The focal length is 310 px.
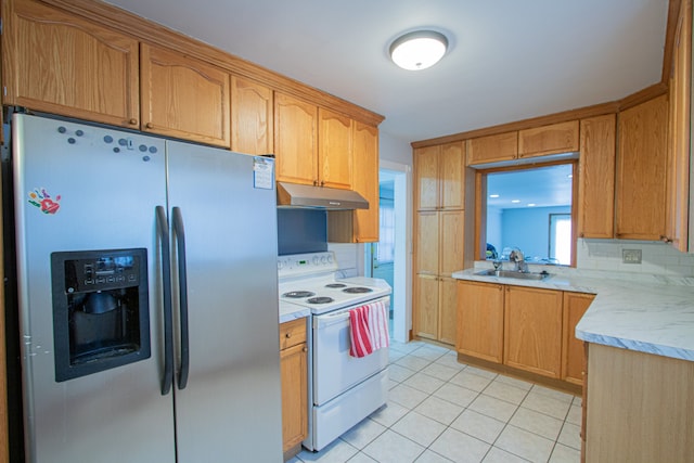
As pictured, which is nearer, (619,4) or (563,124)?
(619,4)

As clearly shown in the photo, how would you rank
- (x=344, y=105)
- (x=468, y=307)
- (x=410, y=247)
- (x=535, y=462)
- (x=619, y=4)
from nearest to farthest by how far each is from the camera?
(x=619, y=4), (x=535, y=462), (x=344, y=105), (x=468, y=307), (x=410, y=247)

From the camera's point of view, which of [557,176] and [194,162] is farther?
[557,176]

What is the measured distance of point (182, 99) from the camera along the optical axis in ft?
5.47

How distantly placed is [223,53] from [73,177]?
1127mm

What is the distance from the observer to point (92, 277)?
3.66ft

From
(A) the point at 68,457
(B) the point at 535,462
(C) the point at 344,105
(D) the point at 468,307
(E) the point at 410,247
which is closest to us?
(A) the point at 68,457

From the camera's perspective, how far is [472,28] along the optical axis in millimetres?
1571

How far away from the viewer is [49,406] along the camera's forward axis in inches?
40.7

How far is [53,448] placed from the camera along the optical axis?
3.42ft

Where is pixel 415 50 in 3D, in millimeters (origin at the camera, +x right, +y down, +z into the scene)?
(371, -976, 1677)

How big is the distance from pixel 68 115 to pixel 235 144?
2.49 feet

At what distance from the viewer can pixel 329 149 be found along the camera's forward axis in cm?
245

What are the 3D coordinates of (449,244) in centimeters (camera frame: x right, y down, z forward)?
(116, 15, 352)

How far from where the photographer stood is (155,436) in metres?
1.25

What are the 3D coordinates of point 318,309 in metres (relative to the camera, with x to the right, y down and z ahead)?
(-0.18, 0.48, 1.91)

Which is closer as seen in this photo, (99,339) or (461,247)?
(99,339)

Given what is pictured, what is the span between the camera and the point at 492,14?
1.47m

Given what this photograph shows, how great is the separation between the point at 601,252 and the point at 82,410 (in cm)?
378

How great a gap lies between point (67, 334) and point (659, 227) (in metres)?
3.63

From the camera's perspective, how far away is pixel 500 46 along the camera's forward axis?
67.9 inches

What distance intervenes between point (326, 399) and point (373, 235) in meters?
1.39

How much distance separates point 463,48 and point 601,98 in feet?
5.10
